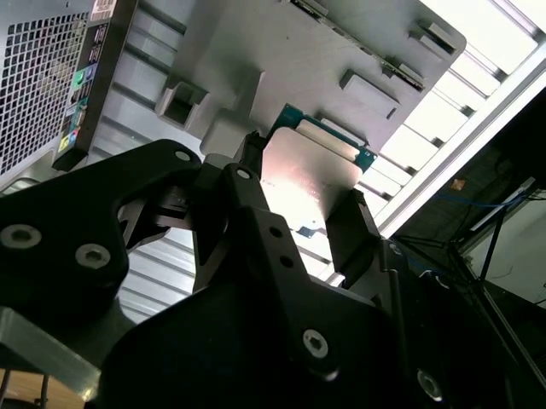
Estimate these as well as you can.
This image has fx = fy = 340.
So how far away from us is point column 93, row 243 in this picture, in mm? 67 millimeters
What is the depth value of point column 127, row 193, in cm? 8.4 centimeters
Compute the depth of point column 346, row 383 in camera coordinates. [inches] 2.5 inches
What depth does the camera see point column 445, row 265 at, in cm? 134.8 centimeters
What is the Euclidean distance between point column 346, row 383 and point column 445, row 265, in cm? 147.1 centimeters
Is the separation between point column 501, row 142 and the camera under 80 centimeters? no
